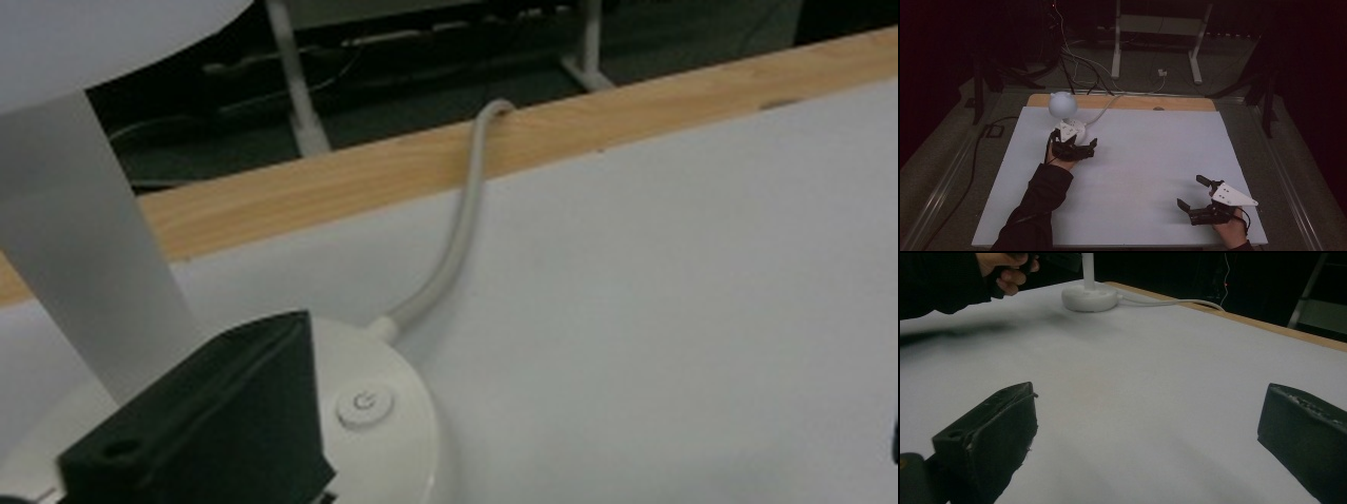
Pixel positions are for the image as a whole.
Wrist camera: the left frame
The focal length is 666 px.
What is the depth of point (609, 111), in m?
0.415
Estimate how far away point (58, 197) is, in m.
0.108
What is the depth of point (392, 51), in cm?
193.0
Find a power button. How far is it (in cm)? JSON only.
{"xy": [365, 404], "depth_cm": 18.5}
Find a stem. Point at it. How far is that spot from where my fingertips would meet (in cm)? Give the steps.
Where the fingertips would meet: pixel (603, 365), depth ≈ 11.4 cm
Stem: pixel (66, 246), depth ≈ 11.4 cm
Ahead = object depth - fingertip depth = 11.4 - 11.4 = 0.0 cm
Right of the fingertips ≈ -9.3 cm
Down from the fingertips ≈ -2.1 cm
Distance = sqrt(ahead^2 + right^2 + down^2) = sqrt(0.0^2 + (-9.3)^2 + (-2.1)^2) = 9.5 cm
